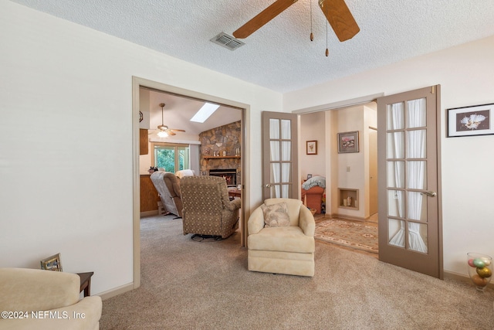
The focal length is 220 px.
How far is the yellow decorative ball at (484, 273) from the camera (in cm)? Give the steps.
Edge pixels: (476, 272), (492, 272)
Physical size: about 15.2 cm
Size in the image = 492 - 476 = 16 px
Depth = focal length * physical size / size in the image = 220 * 15.2 / 16 = 209.0 cm
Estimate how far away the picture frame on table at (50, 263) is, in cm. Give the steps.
Edge pixels: (40, 262), (60, 262)
Physical size: about 15.9 cm
Size in the image = 60 - 40 = 20 px
Depth = focal length * physical size / size in the image = 220 * 15.9 / 20 = 174.9 cm
